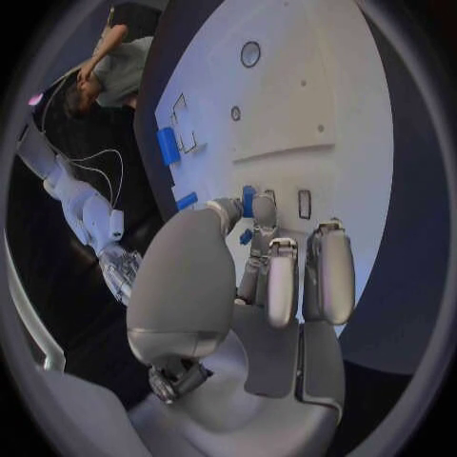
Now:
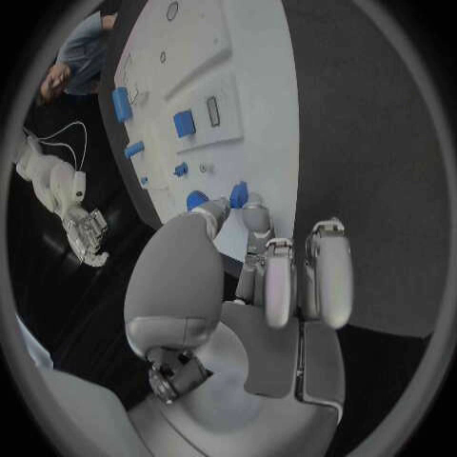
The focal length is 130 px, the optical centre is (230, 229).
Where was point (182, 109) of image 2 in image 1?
[260, 184]
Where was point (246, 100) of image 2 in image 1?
[340, 203]
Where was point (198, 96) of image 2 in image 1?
[287, 181]
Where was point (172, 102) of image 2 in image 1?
[245, 169]
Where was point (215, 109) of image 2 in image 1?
[307, 203]
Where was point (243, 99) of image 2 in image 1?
[337, 201]
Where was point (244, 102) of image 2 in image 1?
[338, 204]
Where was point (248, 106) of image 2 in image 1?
[341, 209]
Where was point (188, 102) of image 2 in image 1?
[272, 181]
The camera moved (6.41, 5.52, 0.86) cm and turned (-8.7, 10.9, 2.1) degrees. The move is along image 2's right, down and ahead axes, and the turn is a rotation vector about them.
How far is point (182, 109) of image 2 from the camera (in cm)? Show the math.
Match in image 1: (260, 184)
Lens distortion: too large to triangulate
Depth by eye ≈ 12.6 cm
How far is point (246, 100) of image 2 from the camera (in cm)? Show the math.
Match in image 1: (340, 203)
Lens distortion: too large to triangulate
Depth by eye ≈ 9.4 cm
